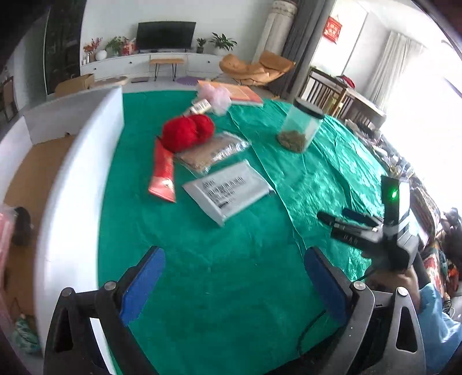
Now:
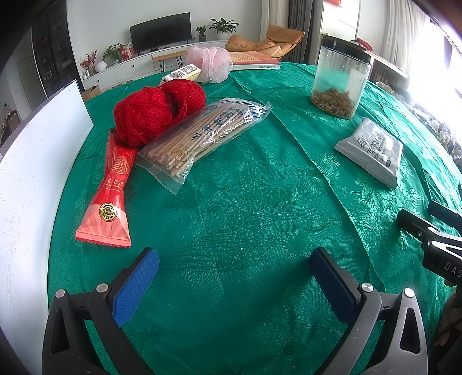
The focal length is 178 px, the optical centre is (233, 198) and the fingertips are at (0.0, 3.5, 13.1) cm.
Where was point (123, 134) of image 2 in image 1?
[171, 144]
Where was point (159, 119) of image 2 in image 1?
[192, 139]
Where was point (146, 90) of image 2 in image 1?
[186, 120]
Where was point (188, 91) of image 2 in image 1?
[207, 124]
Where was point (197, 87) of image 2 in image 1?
[211, 122]
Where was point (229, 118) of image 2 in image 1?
[229, 147]
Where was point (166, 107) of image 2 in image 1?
[196, 133]
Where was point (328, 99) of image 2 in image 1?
[289, 138]
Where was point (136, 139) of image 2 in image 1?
[178, 149]
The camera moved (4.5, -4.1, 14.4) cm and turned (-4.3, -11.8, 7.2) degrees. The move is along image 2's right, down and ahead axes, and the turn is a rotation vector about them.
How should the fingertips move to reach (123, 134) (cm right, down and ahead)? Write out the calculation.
Same point in image 1: (171, 144)
Lens distortion: too large to triangulate
Depth ≈ 13.6 cm
Right of the camera ≈ -10.4 cm
Down from the camera ≈ -6.0 cm
Offset = (right, down, depth) - fingertips = (-10.4, -6.0, 13.6) - (0.0, 3.5, 13.1) = (-10.4, -9.5, 0.5) cm
Between the fingers? no
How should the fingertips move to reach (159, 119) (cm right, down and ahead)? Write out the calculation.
Same point in image 1: (192, 139)
Lens distortion: significant, but it mostly cancels in the depth
Corrected for the turn = (192, 139) rotated by (4.3, 11.8, -7.2) degrees = (221, 129)
Shift in x = 221 - 159 = 62 px
Pixels from centre = 221 - 233 = -12 px
Depth = (focal length × move right - pixels from centre × move ahead) / shift = (178 × 4.5 - (-12) × 14.4) / 62 = (801 - (-172.8)) / 62 = 973.8 / 62 = 15.7 cm
Right of the camera ≈ -7.6 cm
Down from the camera ≈ -8.0 cm
Offset = (right, down, depth) - fingertips = (-7.6, -8.0, 15.7) - (0.0, 3.5, 13.1) = (-7.6, -11.5, 2.6) cm
Between the fingers? no
